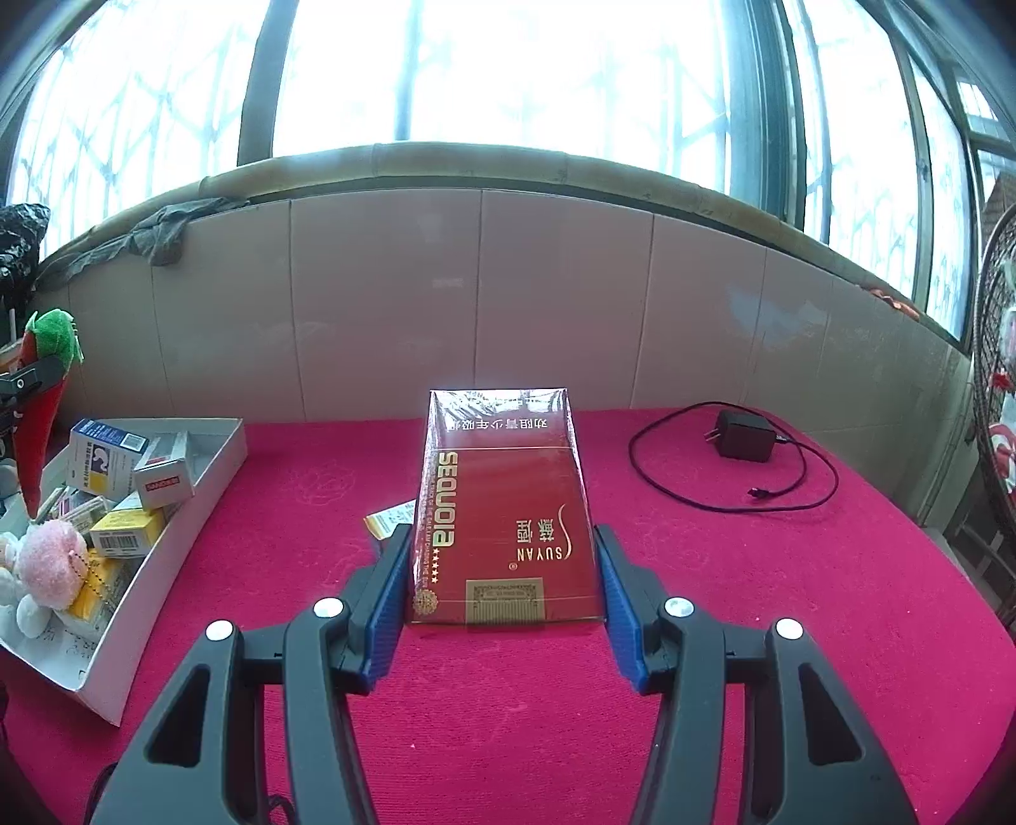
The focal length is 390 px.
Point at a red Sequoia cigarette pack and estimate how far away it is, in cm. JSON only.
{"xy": [502, 539], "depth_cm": 10.4}
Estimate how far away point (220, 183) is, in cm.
28.9
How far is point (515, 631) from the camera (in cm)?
9.0
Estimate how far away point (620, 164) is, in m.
0.38
